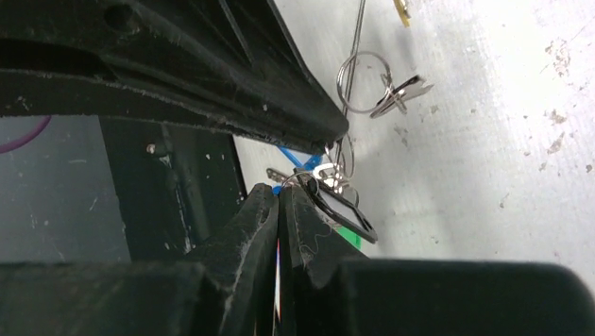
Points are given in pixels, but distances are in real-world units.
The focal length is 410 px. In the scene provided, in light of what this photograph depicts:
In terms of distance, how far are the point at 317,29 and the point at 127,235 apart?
0.251 metres

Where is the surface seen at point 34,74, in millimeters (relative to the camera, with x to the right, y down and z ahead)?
(-71, -25, 107)

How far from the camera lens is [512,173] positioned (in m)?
0.251

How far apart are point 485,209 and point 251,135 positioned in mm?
183

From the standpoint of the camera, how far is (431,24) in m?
0.262

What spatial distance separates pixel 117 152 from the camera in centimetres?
37.4

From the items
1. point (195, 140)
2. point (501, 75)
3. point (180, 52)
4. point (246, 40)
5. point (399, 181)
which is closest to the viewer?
point (180, 52)

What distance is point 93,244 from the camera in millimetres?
395

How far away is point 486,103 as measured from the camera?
9.96 inches

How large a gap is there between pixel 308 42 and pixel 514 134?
0.149 m

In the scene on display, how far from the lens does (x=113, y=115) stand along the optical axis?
0.127 metres

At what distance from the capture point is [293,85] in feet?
0.457

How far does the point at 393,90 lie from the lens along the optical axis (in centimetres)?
27.5

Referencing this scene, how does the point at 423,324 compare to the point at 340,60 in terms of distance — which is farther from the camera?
the point at 340,60

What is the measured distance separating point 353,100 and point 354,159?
0.042m

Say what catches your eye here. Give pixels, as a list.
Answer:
- keyring [358,23]

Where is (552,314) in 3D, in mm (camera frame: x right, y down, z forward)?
(20, 11, 32)

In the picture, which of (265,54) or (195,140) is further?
(195,140)
